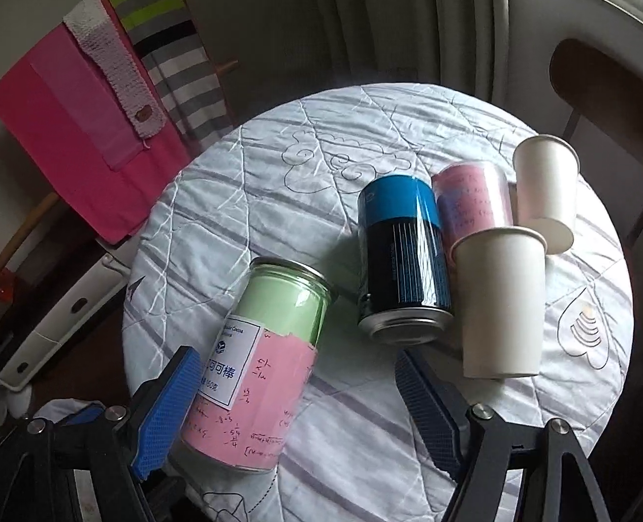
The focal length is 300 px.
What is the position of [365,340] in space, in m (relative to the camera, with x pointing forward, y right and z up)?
(0.216, 0.033, -0.058)

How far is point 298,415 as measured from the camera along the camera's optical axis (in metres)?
0.194

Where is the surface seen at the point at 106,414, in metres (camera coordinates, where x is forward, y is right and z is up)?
(0.064, -0.062, -0.045)

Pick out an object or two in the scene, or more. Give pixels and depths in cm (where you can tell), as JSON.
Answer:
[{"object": "blue-and-black can", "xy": [402, 255], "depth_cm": 18.2}, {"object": "clear pink-lined tumbler", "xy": [474, 196]}, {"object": "round quilted table", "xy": [351, 142], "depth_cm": 33.7}, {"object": "green-and-pink can", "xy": [262, 368], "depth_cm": 16.2}, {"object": "chair", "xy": [622, 103]}]

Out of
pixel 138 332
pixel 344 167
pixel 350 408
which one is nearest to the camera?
pixel 350 408

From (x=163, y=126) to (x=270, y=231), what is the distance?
2.627ft

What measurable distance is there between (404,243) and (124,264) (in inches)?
47.88

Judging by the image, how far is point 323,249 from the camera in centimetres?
26.6

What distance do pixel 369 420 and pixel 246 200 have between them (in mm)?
250

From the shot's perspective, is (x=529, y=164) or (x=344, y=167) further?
(x=344, y=167)

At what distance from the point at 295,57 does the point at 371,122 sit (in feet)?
3.686

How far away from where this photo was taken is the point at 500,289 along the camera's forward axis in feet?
0.514

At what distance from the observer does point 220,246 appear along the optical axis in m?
0.293

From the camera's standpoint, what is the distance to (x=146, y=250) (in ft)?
1.038

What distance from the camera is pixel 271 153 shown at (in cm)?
35.6

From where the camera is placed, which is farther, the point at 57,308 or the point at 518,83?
the point at 57,308

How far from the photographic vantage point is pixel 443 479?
15.0 centimetres

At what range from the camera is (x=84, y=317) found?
1045mm
